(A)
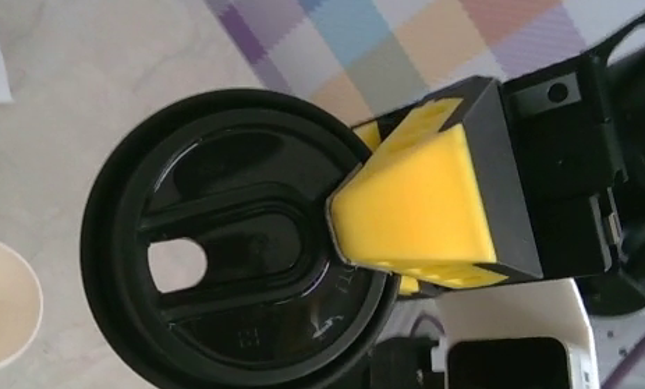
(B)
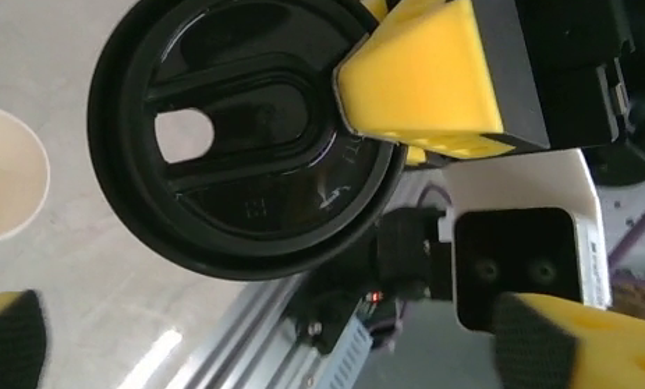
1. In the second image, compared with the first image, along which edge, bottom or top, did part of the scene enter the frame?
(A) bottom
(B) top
(A)
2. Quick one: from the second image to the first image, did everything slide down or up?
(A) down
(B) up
(A)
